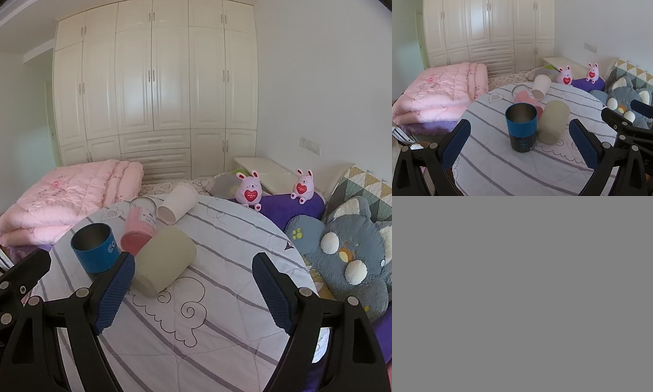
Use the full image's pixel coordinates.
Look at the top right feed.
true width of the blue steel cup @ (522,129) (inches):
2.3
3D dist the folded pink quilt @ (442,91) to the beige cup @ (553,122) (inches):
33.5
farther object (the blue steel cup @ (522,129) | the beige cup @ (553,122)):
beige cup
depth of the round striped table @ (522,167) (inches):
8.3
